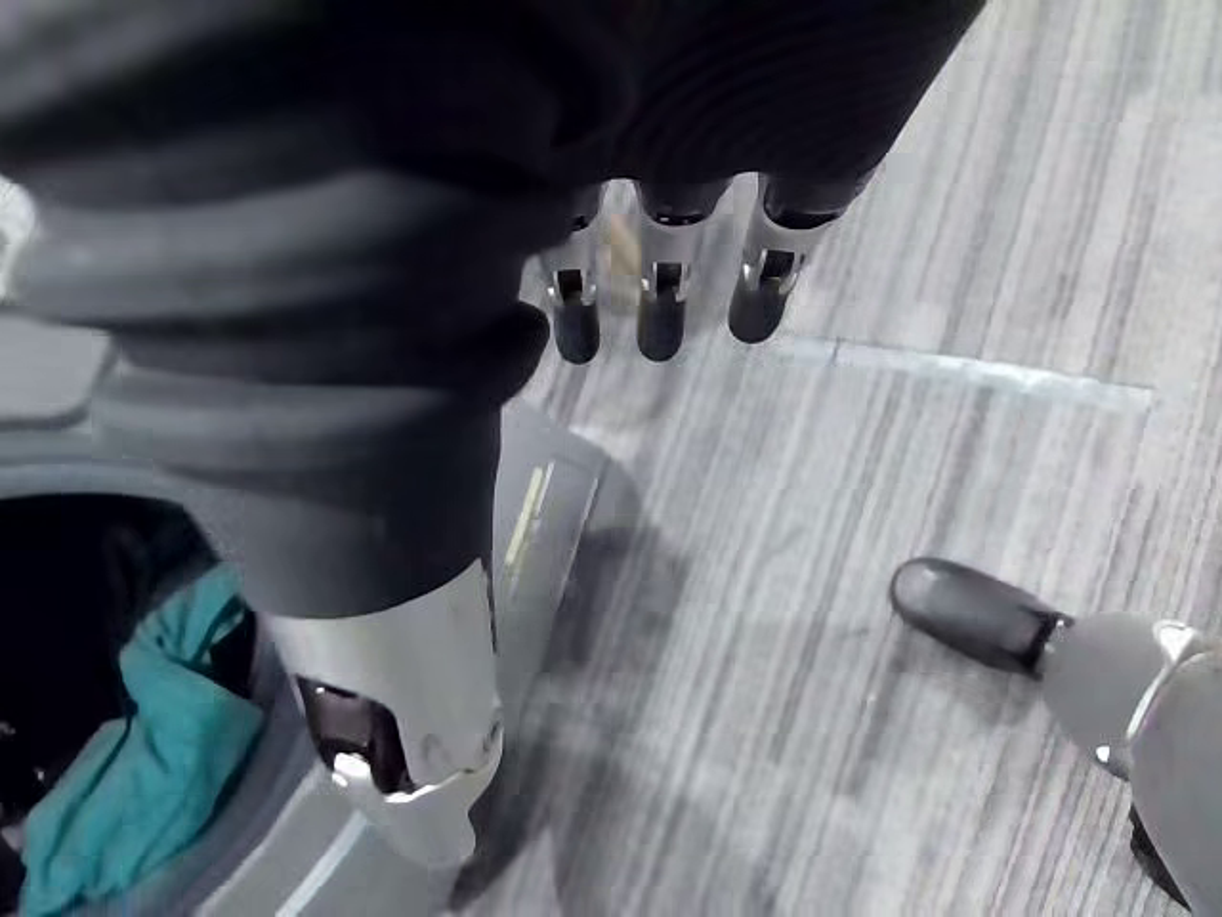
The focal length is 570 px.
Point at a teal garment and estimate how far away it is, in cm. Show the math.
Location: (138, 793)
Endpoints: (101, 728), (220, 796)
Apparent size = √((220 − 101)² + (796 − 728)²) = 137 px
Physical size ≈ 8.4 cm
Depth = focal length × physical size / apparent size = 570 × 8.4 / 137 = 34.9 cm
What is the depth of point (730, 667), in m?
0.559
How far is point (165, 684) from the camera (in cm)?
37.7
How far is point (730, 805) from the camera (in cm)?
53.3
